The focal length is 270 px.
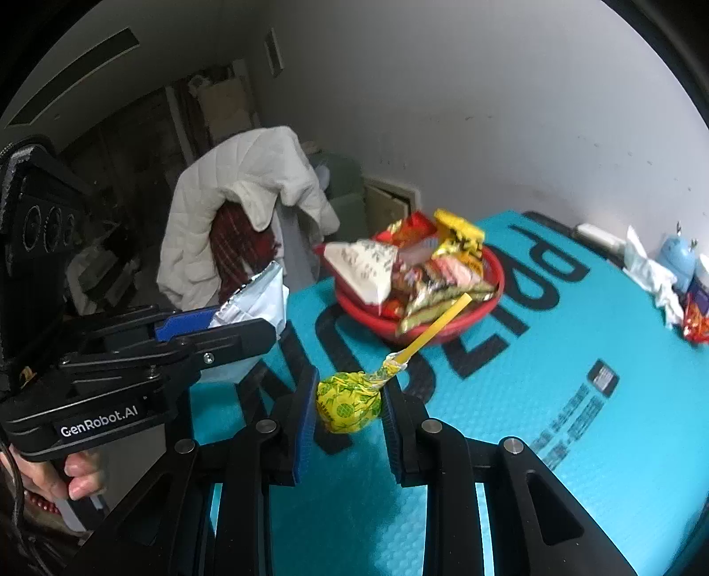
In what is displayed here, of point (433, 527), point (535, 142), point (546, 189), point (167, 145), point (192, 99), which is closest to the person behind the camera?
point (433, 527)

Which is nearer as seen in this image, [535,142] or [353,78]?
[535,142]

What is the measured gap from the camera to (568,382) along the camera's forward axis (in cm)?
19.5

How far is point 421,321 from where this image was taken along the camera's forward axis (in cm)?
21.3

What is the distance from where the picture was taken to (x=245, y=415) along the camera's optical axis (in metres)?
0.236

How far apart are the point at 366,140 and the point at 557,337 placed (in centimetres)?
105.5

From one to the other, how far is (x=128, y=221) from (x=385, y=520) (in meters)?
3.934

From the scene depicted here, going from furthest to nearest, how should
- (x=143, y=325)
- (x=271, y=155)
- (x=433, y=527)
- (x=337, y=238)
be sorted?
(x=337, y=238) → (x=271, y=155) → (x=143, y=325) → (x=433, y=527)

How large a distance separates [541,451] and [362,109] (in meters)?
1.178

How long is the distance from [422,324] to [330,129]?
1375mm

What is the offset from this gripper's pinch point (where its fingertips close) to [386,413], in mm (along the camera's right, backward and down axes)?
(12, 36, 3)

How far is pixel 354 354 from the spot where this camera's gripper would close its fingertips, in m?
0.151

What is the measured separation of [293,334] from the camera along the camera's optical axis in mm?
309

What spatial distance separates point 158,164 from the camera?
2.473 metres

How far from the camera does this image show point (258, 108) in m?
2.353

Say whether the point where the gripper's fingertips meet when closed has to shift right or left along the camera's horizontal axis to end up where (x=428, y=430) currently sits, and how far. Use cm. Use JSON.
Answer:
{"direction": "right", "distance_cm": 2.3}

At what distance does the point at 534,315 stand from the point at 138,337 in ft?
1.212

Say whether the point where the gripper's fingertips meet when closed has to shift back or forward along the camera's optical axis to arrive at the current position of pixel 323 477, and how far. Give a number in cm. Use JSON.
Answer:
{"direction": "forward", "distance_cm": 5.7}

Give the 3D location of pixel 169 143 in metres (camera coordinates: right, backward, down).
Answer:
(-2.213, -2.405, -1.970)

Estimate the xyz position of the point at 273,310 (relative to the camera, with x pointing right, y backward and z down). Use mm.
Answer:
(-38, -134, 4)

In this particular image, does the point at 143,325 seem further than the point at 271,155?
No

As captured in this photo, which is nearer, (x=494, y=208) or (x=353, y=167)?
(x=494, y=208)

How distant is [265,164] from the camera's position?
0.613 meters

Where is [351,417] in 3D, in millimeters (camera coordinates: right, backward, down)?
(1, -100, 44)

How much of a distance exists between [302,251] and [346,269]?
53.6cm

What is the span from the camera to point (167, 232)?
74.8 cm

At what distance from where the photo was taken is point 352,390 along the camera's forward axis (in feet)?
0.336
